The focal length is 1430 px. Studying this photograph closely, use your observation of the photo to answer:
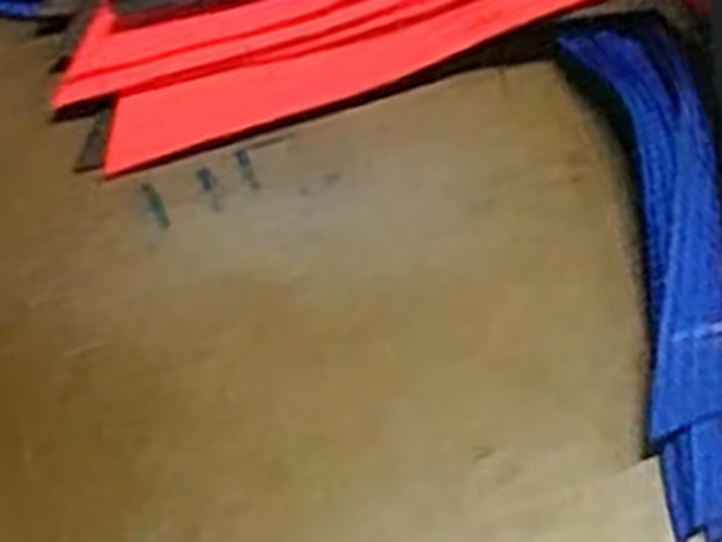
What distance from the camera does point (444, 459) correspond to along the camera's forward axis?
390mm

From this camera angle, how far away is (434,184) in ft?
1.421

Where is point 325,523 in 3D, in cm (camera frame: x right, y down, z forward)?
(-0.9, 6.6, 38.3)

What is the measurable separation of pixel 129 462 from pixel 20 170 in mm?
107

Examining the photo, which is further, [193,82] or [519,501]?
[193,82]

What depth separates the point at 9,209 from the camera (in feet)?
1.453

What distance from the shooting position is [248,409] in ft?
1.314

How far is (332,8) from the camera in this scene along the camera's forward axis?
1.439ft

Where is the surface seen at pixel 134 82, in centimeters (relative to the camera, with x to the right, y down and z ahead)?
(-6.9, -5.8, 44.0)

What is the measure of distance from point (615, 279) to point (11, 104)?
19.7 centimetres

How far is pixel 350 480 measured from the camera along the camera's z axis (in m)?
0.390

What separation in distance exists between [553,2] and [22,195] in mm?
173

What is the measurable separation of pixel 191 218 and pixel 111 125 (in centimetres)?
3.8

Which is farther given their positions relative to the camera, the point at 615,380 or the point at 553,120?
the point at 553,120

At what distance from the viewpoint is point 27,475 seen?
393 mm

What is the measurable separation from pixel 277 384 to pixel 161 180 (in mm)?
76

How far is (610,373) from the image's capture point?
399mm

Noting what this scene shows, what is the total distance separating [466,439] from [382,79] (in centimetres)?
11.8

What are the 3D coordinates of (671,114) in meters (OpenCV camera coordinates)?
(0.091, -0.046, 0.413)

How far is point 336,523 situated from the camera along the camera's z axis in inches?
15.07

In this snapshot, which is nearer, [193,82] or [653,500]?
[653,500]
